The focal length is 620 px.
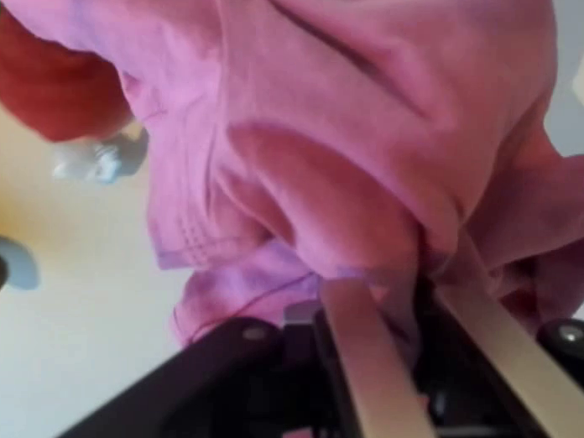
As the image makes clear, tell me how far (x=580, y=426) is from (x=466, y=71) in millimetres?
74

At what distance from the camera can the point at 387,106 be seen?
0.436ft

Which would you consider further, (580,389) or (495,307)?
(495,307)

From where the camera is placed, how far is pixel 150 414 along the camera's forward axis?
0.301 feet

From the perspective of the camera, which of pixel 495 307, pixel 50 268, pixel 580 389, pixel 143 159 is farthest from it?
pixel 50 268

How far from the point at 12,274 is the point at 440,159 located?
373 millimetres

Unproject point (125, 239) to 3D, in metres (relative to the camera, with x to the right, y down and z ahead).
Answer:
(-0.106, 0.013, 0.388)

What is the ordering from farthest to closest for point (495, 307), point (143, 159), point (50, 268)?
1. point (50, 268)
2. point (143, 159)
3. point (495, 307)

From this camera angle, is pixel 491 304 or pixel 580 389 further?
pixel 491 304

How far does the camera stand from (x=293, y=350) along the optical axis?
0.402 feet

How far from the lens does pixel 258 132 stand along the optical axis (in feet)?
0.453

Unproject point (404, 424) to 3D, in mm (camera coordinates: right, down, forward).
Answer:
(15, 28, 86)

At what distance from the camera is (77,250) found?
0.400 meters

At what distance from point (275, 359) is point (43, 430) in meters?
0.502

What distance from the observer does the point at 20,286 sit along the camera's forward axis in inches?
16.89

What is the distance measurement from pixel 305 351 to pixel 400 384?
29mm

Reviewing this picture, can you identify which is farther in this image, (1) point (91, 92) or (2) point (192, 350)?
(1) point (91, 92)

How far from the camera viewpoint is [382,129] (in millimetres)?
132

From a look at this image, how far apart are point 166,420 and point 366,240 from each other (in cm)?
5.9

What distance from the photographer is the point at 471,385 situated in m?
0.120

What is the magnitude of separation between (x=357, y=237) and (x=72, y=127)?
0.549 ft

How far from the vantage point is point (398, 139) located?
0.132m

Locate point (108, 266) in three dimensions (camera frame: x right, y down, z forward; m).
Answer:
(-0.122, 0.032, 0.404)
